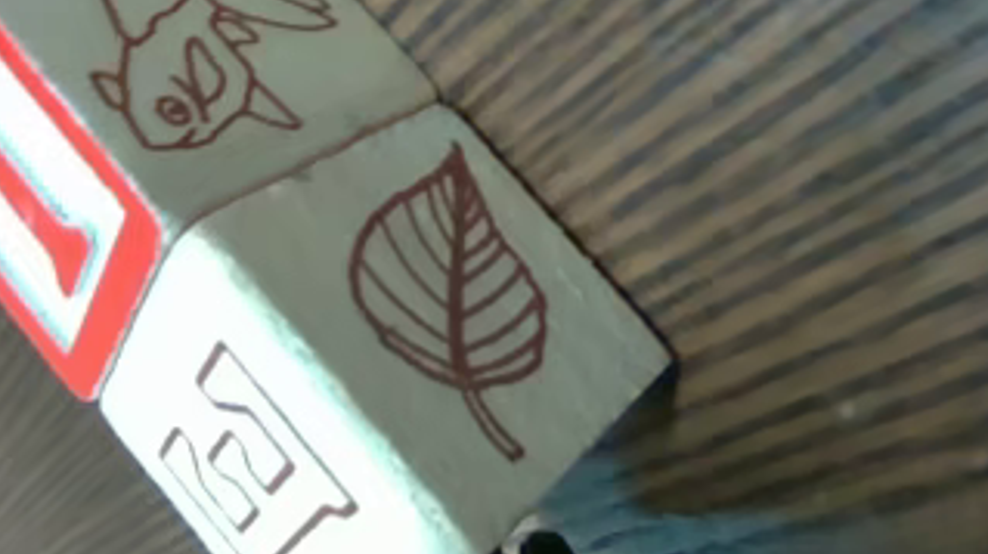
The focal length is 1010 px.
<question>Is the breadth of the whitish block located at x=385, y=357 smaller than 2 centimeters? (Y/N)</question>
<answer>N</answer>
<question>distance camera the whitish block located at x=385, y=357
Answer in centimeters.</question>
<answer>The camera is 8 centimeters from the whitish block located at x=385, y=357.</answer>
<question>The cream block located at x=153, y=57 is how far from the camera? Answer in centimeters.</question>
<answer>About 8 centimeters.</answer>
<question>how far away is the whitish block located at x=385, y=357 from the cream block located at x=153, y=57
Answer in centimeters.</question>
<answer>Around 3 centimeters.</answer>
